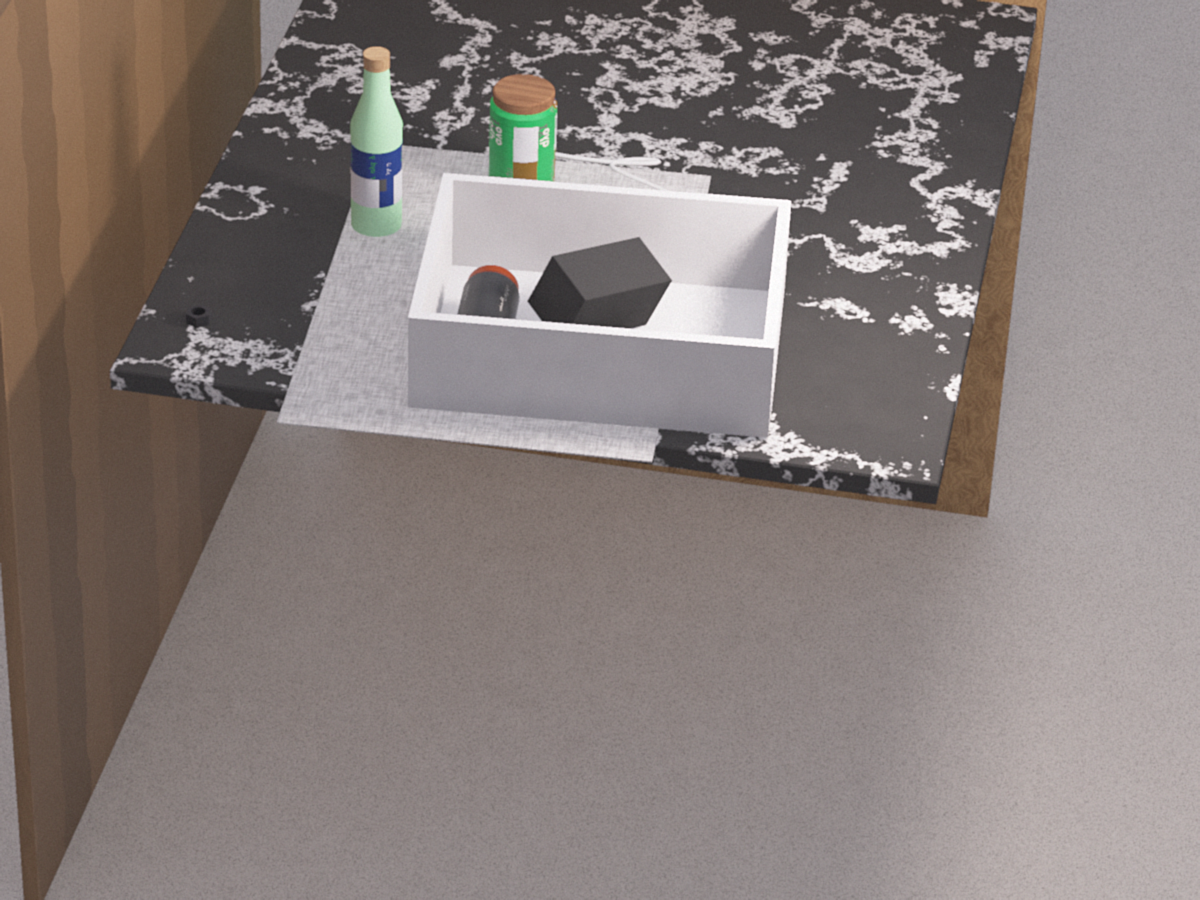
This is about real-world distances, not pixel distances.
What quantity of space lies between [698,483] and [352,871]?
37.84 inches

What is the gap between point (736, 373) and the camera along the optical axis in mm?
4303

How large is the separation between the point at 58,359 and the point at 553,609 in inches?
40.36

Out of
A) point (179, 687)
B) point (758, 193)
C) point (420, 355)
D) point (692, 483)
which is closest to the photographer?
point (420, 355)

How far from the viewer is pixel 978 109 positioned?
4939 millimetres

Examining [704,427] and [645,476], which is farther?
[645,476]

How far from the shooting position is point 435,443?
5740 mm

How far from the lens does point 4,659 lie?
208.86 inches

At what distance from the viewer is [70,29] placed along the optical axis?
14.786ft

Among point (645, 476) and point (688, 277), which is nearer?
point (688, 277)

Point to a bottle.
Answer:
(376, 152)

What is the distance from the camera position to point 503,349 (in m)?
4.31

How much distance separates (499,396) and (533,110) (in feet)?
1.46

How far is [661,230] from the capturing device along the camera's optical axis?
4.55 m

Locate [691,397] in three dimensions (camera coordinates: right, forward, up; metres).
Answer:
(0.100, 4.327, 0.057)

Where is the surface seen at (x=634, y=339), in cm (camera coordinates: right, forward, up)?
(3.7, 429.0, 12.0)

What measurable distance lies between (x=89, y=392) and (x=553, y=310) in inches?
27.08

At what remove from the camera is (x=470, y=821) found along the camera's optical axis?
507.1 cm
